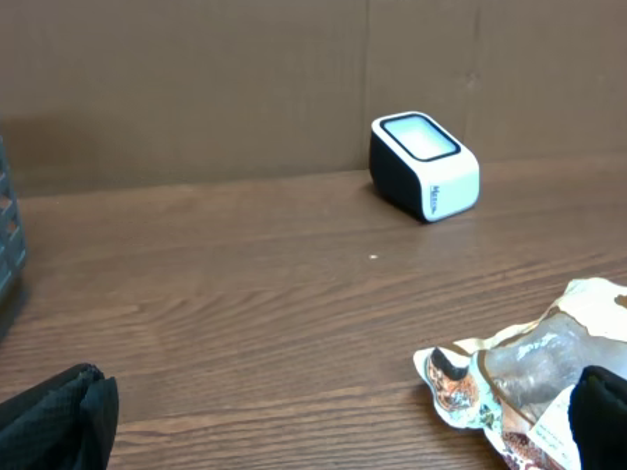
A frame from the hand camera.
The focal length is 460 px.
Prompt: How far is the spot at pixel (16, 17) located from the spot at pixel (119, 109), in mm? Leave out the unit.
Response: 135

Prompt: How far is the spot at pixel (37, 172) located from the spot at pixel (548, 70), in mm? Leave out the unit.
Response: 682

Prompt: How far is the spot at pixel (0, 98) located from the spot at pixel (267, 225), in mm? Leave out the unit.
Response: 350

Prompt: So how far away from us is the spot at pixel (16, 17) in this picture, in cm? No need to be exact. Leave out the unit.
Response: 50

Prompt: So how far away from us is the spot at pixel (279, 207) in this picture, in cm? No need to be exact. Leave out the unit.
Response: 55

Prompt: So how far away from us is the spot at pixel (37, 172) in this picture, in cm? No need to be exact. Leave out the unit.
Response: 58

